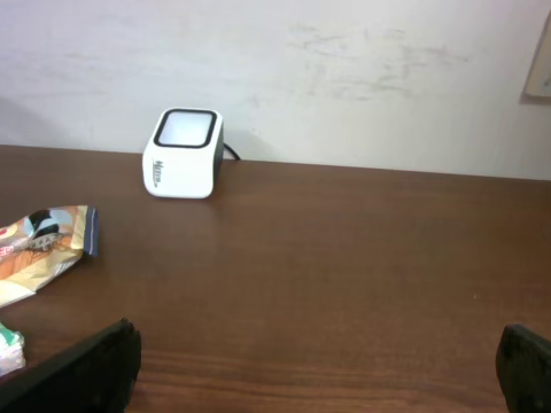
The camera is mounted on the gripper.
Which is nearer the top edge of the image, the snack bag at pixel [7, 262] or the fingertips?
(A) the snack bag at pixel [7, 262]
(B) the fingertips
(A) the snack bag at pixel [7, 262]
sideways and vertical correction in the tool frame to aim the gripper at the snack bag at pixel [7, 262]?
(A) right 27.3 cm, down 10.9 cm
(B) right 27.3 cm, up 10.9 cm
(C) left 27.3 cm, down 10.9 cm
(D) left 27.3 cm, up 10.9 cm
(C) left 27.3 cm, down 10.9 cm
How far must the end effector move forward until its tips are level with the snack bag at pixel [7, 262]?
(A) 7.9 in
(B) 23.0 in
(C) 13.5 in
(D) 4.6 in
(A) 7.9 in
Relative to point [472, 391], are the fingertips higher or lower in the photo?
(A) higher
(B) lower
(A) higher
